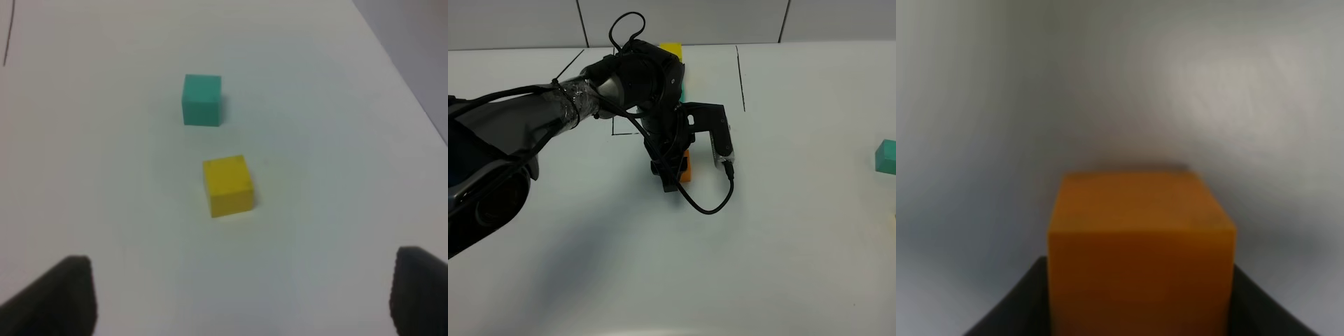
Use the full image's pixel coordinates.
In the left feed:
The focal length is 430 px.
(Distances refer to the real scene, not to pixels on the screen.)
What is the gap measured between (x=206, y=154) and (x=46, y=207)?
0.171 meters

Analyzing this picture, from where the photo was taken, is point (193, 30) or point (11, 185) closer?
point (11, 185)

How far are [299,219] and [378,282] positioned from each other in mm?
89

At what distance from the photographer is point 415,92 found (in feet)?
1.766

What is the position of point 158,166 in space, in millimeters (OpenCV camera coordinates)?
(-71, -3, 458)

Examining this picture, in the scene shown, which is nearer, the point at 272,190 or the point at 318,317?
the point at 318,317

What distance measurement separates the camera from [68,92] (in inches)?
20.70

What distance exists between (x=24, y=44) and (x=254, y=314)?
46.9 cm

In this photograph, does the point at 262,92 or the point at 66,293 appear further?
the point at 262,92

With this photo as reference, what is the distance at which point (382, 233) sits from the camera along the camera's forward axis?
410mm

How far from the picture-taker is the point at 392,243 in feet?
1.321

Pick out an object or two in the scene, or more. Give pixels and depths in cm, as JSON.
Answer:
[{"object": "yellow block", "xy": [228, 184], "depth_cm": 39.7}, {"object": "loose teal block", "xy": [202, 99], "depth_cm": 47.1}]

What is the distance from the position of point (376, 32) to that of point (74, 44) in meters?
0.423

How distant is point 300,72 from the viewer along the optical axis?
565 millimetres

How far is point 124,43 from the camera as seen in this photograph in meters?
0.591

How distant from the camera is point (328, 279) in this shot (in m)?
0.379

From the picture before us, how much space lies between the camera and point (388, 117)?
0.513 m

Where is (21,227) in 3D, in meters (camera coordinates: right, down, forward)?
(-0.193, 0.056, 0.407)
